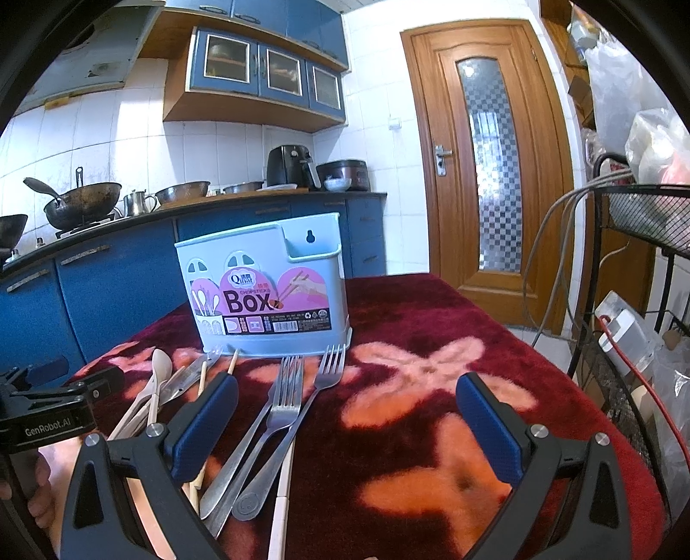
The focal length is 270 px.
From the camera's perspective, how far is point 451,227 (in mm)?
1386

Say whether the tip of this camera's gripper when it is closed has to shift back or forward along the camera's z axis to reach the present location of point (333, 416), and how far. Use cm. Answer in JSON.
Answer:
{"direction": "forward", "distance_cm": 4.3}

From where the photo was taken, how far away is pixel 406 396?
7.24 inches

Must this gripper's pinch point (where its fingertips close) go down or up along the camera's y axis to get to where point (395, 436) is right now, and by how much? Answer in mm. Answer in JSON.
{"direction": "down", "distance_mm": 48}

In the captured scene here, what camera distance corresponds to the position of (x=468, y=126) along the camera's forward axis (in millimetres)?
1114

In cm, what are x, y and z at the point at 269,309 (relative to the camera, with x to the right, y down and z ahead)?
(-7.8, 1.1, 26.3)

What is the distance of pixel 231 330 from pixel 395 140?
5.089ft

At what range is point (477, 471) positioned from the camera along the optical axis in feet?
0.358

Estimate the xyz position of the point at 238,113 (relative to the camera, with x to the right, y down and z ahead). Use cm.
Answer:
(-55.9, -96.8, 104.4)

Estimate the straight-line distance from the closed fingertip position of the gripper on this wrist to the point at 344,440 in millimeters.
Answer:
55

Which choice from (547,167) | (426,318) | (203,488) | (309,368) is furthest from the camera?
(547,167)

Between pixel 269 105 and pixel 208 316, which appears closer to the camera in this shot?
pixel 208 316

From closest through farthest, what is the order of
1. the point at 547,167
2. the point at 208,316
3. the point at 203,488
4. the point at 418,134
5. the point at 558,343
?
the point at 203,488 → the point at 208,316 → the point at 547,167 → the point at 558,343 → the point at 418,134

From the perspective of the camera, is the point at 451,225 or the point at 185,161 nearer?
the point at 185,161

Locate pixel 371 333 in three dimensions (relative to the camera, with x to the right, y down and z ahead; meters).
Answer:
(0.029, 0.040, 0.309)

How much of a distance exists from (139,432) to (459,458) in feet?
0.764

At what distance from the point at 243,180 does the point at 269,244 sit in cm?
132.4

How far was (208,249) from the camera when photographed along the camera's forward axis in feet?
0.815

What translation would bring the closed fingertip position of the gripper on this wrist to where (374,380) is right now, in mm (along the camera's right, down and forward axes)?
(22, 31, 83)

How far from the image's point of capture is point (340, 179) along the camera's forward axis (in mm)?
1268

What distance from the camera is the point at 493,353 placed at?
23.0cm

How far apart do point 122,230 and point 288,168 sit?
87.6 centimetres

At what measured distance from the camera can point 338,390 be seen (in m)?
0.203

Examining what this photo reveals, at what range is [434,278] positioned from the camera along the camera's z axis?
504 mm

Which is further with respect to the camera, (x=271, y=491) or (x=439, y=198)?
(x=439, y=198)

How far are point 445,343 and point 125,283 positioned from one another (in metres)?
0.731

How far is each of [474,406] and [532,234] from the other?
4.790 ft
